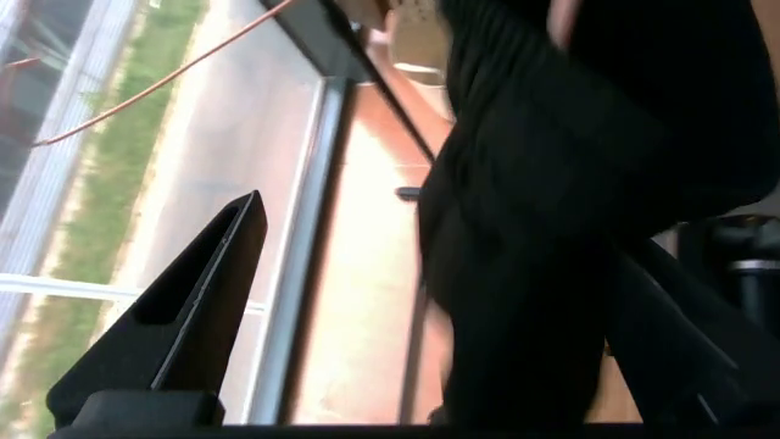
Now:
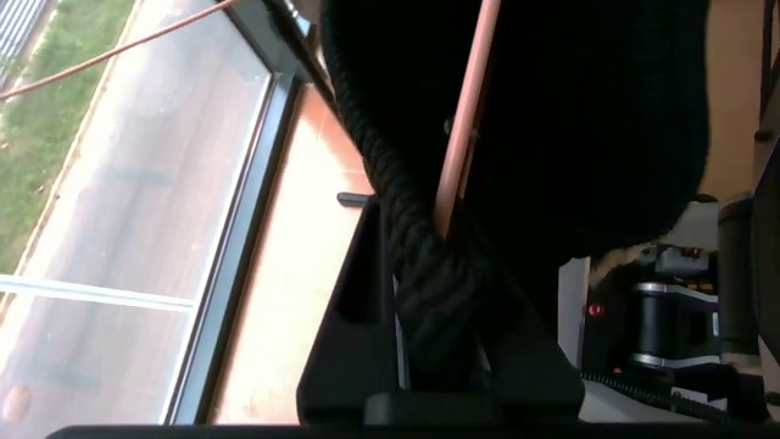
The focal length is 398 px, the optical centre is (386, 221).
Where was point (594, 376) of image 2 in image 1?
hidden
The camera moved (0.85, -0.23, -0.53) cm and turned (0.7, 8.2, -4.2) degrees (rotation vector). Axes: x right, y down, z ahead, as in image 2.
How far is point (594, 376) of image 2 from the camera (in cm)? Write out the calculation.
In image 1: hidden, so can't triangulate
Depth by eye ~ 91.8 cm
